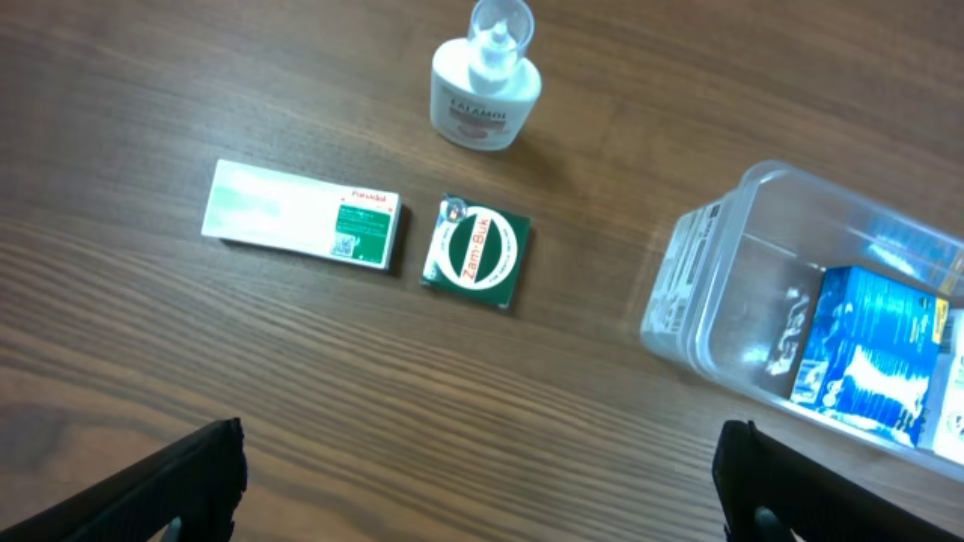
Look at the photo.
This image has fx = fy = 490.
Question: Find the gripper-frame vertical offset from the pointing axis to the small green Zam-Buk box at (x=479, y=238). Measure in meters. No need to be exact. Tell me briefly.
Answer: It's 0.05 meters down.

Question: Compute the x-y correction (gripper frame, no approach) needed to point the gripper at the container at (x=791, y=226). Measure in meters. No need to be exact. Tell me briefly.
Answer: You'd move 0.22 meters to the right and 0.05 meters down.

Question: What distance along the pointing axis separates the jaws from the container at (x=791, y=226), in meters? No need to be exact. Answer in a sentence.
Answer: The gripper's remaining advance to be level with the container at (x=791, y=226) is 0.25 meters.

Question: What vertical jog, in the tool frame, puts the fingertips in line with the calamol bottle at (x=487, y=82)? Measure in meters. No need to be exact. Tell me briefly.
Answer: Move the gripper 0.05 meters up.

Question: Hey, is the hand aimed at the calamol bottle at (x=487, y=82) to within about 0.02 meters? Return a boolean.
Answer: false

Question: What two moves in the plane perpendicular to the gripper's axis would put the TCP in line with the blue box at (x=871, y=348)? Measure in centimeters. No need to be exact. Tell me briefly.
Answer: Move 27 centimeters to the right and 13 centimeters down.

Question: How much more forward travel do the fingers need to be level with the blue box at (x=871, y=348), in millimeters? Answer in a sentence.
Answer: The forward distance from the fingertips along the approach axis to the blue box at (x=871, y=348) is 212 millimeters.

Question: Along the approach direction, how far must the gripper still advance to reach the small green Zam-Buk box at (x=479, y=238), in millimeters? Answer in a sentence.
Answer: Measured along the approach axis, the fingertips are short of the small green Zam-Buk box at (x=479, y=238) by 235 millimeters.

